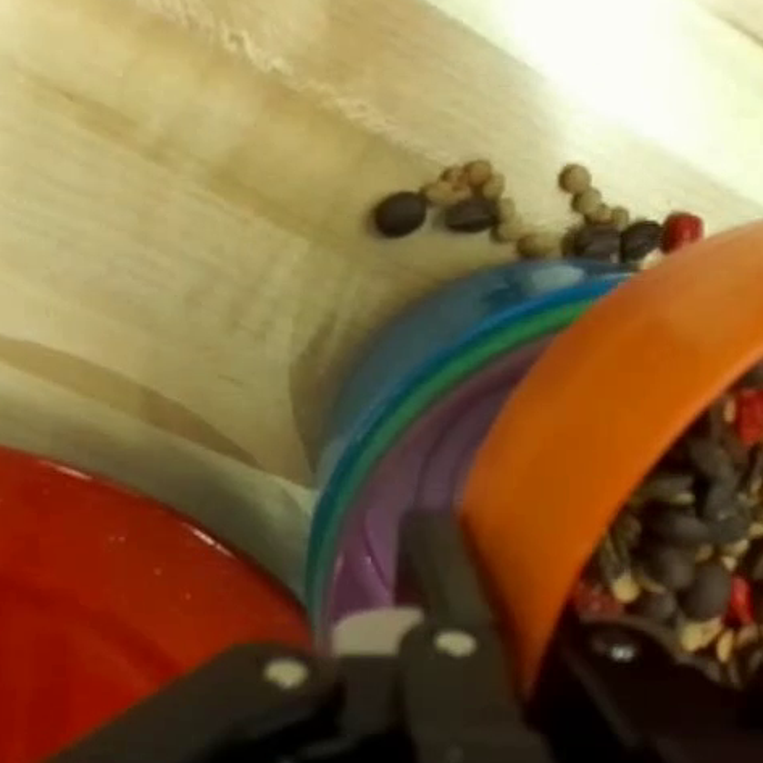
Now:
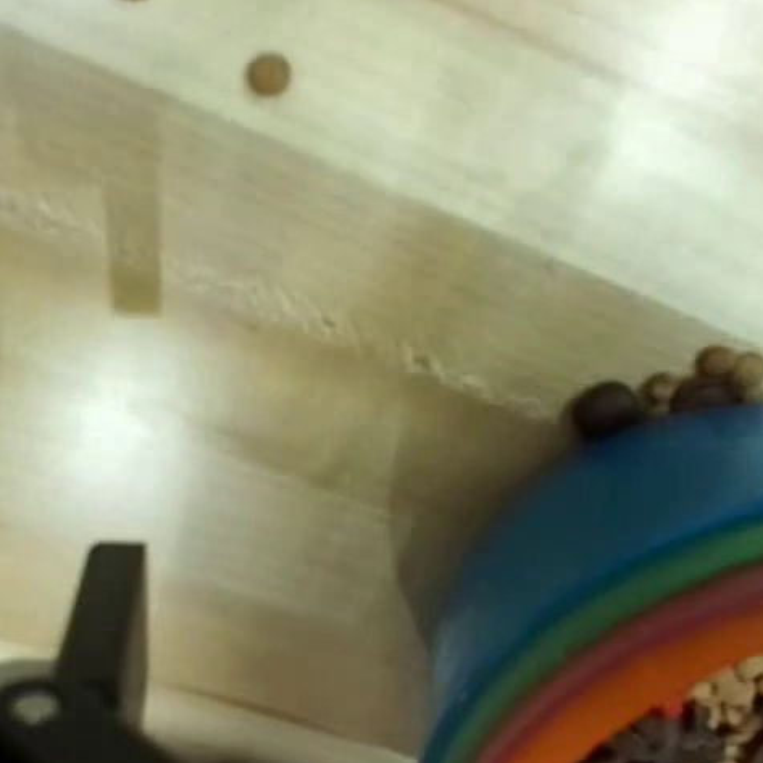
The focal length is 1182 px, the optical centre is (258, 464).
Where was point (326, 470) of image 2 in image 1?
[154, 142]
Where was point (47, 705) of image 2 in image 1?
on the gripper
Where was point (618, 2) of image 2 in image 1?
out of view
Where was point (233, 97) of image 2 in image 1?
out of view
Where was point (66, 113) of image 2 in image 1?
out of view
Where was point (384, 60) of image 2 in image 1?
out of view
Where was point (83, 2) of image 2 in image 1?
out of view
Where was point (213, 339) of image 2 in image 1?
out of view
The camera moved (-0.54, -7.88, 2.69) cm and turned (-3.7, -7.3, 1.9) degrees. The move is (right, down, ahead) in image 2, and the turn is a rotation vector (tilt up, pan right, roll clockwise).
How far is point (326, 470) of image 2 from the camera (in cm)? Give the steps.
Same point in image 1: (154, 142)
Lens distortion: small
Without the rotation = (154, 142) rotated by (3.7, 7.3, -1.9) degrees = (292, 61)
Parallax in y = 61 - 470 = -409 px
Pixels from centre = 61 - 464 = -403 px
Depth = (focal length * move down - pixels from centre * move ahead) / parallax = (1182 * (-7.88) - (-403) * 2.69) / (-409) = (-9314.16 - (-1084.07)) / (-409) = -8230.09 / (-409) = 20.1 cm
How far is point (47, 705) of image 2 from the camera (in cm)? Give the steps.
Same point in image 1: it moves with the camera, so can't triangulate
Depth: about 11.3 cm
